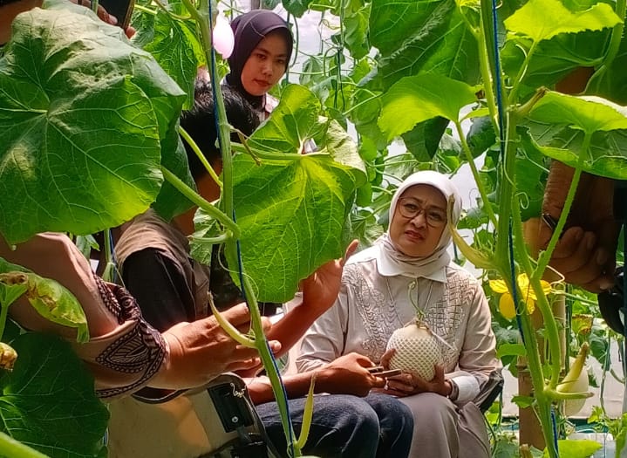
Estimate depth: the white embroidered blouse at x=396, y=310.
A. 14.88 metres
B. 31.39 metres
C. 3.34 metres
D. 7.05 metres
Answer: C
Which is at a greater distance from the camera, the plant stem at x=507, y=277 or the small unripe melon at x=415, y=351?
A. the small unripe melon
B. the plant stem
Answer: A
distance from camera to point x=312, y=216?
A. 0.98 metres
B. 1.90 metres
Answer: B
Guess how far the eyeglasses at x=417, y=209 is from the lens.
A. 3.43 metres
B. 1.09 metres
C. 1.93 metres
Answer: A
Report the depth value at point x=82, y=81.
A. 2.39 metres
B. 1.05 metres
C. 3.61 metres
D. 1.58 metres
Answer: D
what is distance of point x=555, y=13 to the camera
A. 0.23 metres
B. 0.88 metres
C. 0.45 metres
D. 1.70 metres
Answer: D
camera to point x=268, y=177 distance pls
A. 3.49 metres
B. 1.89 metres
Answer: B
